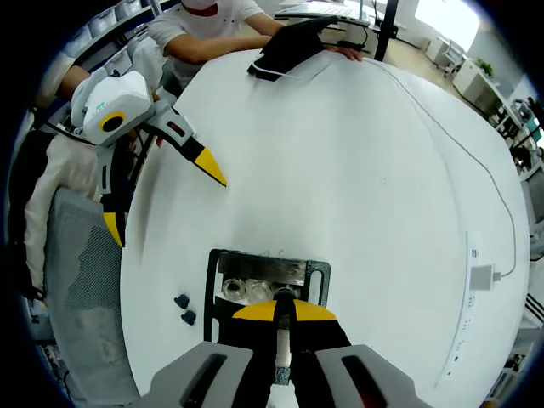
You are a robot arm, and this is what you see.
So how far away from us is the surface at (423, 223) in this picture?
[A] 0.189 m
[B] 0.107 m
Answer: [A]
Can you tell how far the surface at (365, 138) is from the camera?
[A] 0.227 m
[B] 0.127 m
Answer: [A]
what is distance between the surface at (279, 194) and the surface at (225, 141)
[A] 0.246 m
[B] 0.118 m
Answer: [B]
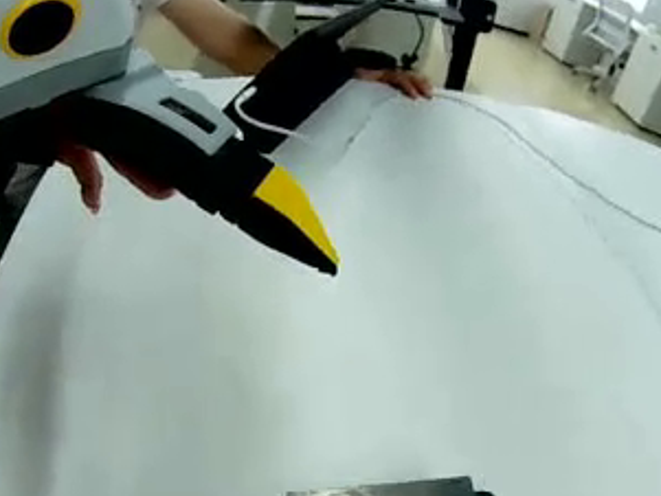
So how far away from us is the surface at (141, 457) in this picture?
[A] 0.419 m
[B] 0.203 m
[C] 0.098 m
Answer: [B]
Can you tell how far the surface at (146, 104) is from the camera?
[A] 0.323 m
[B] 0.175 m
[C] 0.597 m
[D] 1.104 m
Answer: [B]
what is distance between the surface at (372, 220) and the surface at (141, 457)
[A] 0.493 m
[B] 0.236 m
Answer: [B]
